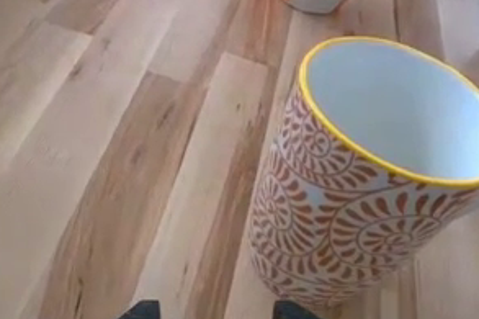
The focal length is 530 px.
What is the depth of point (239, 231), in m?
0.29
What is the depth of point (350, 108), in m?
0.24
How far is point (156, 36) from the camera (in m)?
0.38
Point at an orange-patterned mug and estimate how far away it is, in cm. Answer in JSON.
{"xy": [398, 149], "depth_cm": 24.9}
